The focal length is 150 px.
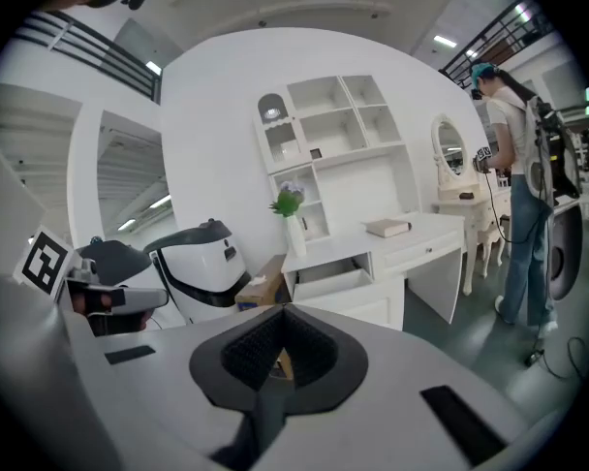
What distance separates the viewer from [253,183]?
3.772 ft

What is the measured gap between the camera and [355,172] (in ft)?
3.529

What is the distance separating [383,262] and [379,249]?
0.064m

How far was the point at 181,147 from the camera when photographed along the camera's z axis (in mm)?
1130

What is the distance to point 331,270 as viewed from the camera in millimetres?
967

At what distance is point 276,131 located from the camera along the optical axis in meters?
0.833

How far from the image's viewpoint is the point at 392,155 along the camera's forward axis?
95.6 centimetres

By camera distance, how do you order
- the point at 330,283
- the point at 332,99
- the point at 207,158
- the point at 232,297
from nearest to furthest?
the point at 330,283 < the point at 232,297 < the point at 332,99 < the point at 207,158

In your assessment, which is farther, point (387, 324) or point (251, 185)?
point (251, 185)

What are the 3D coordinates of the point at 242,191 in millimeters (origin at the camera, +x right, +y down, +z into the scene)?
(-439, -374, 1170)

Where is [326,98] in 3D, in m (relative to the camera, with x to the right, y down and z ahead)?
(0.287, -1.167, 0.957)

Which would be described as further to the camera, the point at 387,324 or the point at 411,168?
the point at 411,168

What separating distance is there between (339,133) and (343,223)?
2.441ft

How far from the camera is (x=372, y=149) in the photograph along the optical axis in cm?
84.2

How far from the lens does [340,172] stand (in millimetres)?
1088

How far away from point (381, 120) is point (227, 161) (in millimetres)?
1332

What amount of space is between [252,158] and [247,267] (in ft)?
3.163

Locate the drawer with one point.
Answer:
(334, 274)
